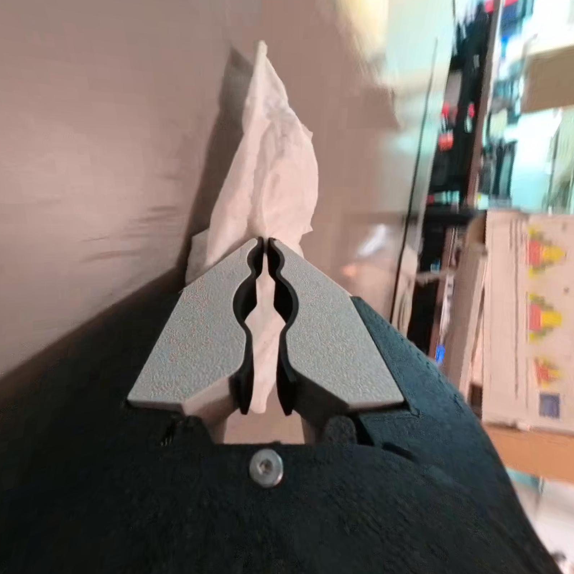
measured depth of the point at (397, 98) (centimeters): 34
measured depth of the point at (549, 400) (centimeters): 41
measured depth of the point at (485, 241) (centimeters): 41
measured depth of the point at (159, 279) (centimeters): 11
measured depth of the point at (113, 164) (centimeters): 8
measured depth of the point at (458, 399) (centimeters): 7
